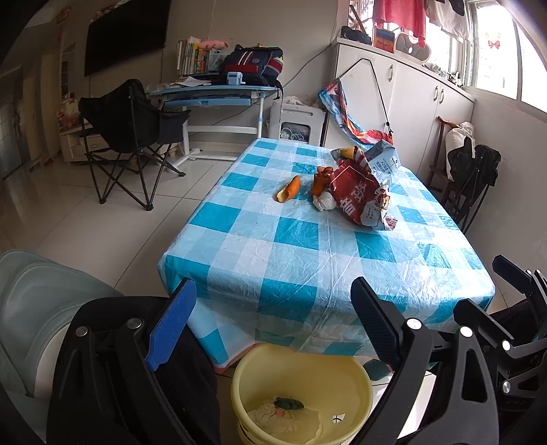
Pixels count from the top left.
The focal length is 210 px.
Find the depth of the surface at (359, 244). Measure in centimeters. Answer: about 26.4 cm
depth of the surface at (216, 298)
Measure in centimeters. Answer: about 21.7 cm
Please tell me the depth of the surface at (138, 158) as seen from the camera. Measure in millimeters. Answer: about 809 mm
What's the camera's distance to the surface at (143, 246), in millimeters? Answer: about 792 mm
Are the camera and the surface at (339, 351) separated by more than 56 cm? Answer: no
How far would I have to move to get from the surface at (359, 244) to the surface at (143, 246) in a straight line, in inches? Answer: about 34.0 in
